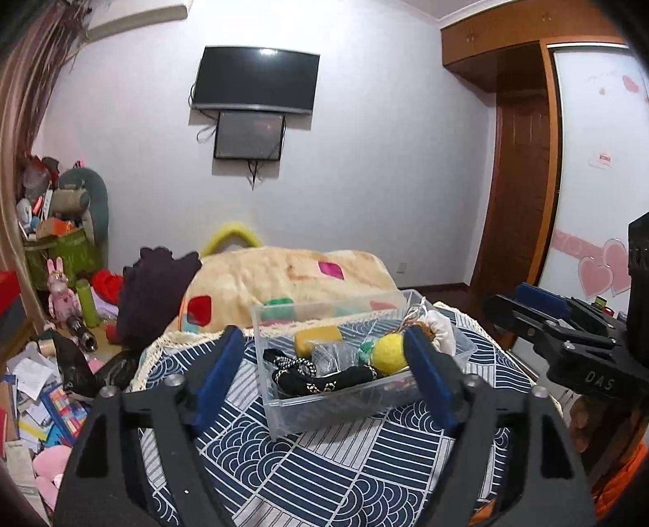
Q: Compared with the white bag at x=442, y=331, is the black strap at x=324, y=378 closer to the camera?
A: Yep.
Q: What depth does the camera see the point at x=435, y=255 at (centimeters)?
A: About 206.4 centimeters.
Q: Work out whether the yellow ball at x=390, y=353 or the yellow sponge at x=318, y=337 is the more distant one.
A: The yellow sponge.
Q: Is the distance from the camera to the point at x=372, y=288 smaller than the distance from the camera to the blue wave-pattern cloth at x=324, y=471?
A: Nope.
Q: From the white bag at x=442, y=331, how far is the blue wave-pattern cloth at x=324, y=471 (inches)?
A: About 8.3 inches.
